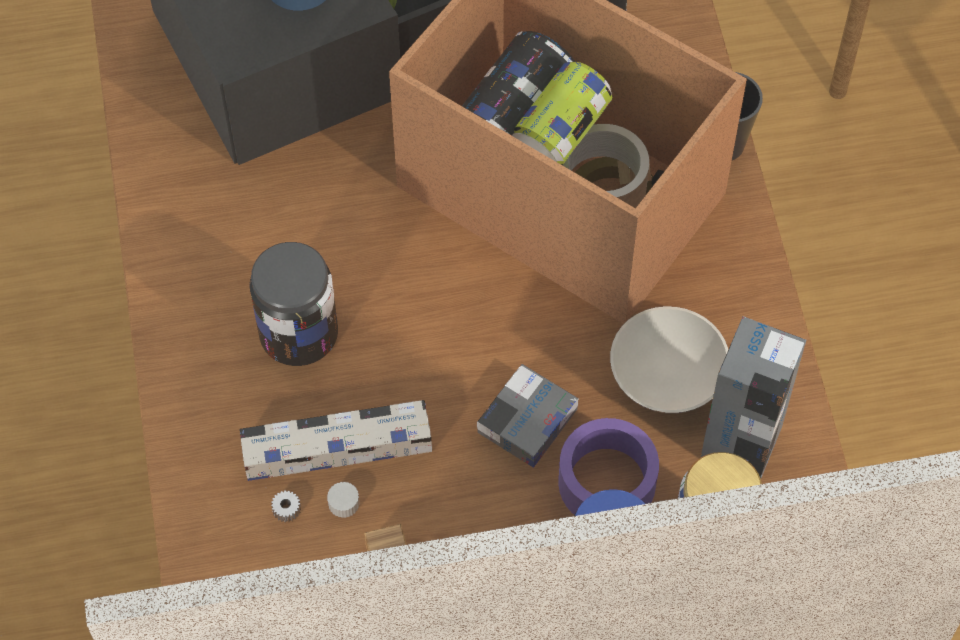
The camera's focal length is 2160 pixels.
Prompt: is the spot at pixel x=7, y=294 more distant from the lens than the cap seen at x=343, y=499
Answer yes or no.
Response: Yes.

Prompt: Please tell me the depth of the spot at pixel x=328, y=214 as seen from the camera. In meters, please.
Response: Around 2.36m.

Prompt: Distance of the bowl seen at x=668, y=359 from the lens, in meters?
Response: Around 2.27m.

